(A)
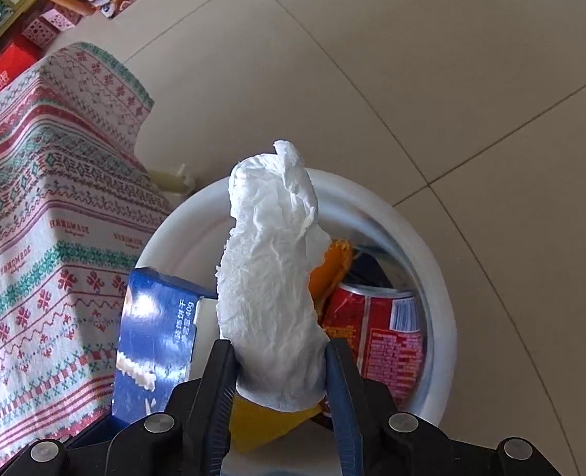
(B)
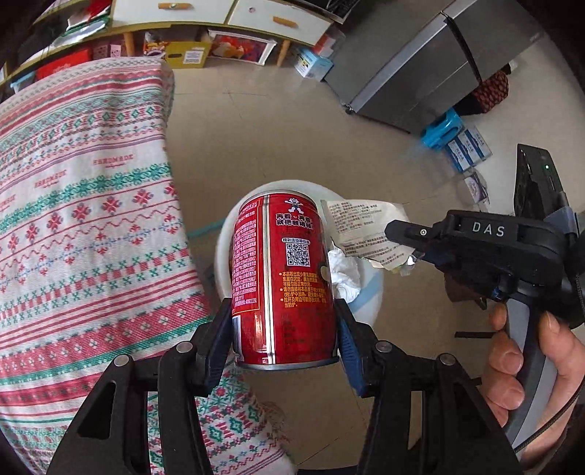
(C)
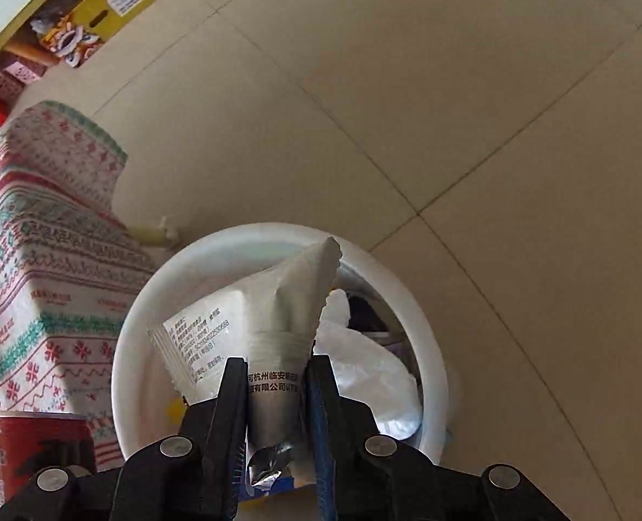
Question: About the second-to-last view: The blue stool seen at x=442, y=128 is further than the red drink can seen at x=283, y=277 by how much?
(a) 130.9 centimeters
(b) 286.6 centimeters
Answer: a

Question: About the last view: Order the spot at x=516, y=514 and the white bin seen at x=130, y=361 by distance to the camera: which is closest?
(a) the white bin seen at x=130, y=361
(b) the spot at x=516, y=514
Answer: b

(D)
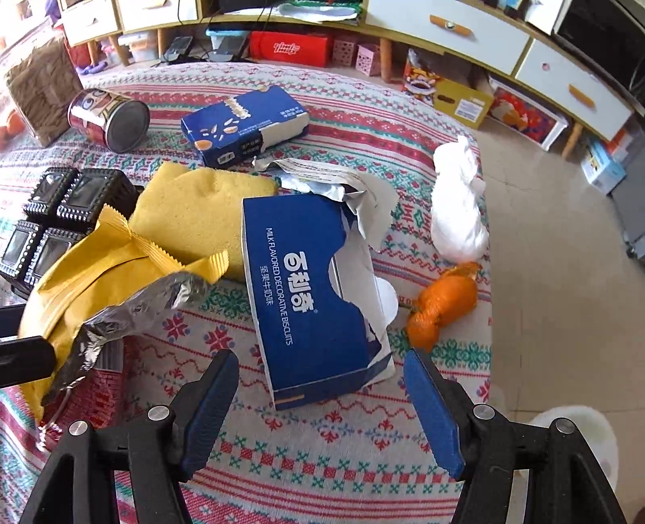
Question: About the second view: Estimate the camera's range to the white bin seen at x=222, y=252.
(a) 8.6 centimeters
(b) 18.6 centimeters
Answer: b

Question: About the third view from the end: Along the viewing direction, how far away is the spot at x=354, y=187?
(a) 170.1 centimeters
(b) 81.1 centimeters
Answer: b

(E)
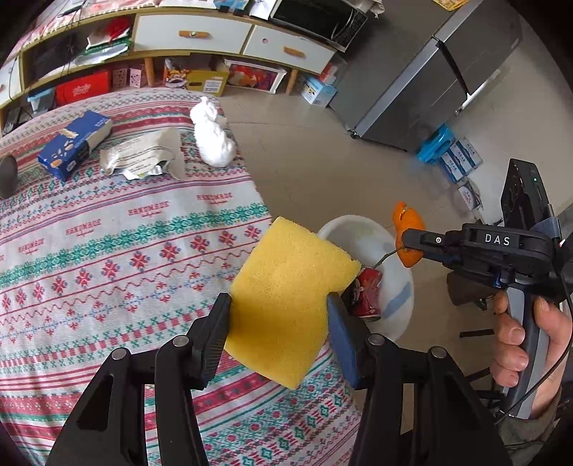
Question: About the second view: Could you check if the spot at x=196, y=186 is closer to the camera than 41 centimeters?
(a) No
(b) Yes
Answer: a

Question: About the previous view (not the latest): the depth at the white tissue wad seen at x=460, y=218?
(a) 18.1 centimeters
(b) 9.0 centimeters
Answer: a

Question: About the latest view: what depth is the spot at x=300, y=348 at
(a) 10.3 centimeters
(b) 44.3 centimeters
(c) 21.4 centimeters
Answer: a

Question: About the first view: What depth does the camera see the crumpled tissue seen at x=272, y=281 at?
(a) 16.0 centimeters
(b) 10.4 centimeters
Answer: b

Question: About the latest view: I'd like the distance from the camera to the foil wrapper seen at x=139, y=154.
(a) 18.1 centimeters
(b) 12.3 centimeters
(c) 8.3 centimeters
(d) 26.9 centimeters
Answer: a

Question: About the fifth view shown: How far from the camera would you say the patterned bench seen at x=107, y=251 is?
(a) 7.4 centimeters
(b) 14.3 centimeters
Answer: b

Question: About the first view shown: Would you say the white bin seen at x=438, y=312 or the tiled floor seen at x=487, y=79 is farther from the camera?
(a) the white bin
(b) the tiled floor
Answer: b

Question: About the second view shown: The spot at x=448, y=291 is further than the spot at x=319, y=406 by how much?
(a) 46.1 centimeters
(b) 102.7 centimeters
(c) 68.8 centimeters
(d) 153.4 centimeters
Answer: a

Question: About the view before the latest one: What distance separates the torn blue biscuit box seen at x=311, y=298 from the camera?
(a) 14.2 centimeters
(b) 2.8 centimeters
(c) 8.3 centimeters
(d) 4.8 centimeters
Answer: a

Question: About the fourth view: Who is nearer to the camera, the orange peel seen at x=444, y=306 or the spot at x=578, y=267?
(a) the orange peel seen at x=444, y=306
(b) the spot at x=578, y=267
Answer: a

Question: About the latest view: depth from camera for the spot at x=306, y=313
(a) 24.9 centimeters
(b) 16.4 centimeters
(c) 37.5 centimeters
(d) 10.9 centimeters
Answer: d

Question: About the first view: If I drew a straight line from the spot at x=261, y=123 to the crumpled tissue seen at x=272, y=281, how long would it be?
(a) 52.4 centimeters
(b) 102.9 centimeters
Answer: a

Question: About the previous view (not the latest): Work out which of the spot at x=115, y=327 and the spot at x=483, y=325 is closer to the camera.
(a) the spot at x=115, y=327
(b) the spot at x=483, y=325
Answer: a

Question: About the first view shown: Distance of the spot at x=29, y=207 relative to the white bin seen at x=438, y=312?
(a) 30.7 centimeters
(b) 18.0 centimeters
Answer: a

